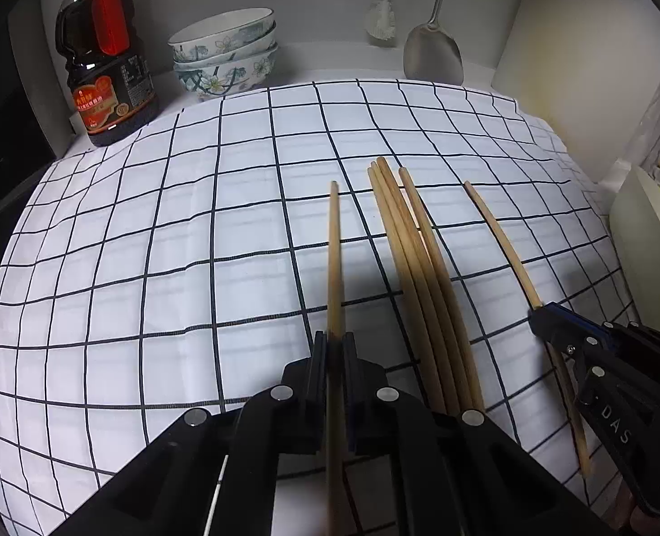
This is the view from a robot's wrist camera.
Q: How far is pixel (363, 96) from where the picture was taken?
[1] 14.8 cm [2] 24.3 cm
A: [2] 24.3 cm
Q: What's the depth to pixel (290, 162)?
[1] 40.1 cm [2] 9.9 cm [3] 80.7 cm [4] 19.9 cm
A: [4] 19.9 cm
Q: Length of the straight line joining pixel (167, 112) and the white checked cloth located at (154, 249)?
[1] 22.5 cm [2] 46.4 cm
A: [1] 22.5 cm
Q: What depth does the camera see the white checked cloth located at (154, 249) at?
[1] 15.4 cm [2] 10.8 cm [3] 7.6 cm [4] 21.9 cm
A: [1] 15.4 cm
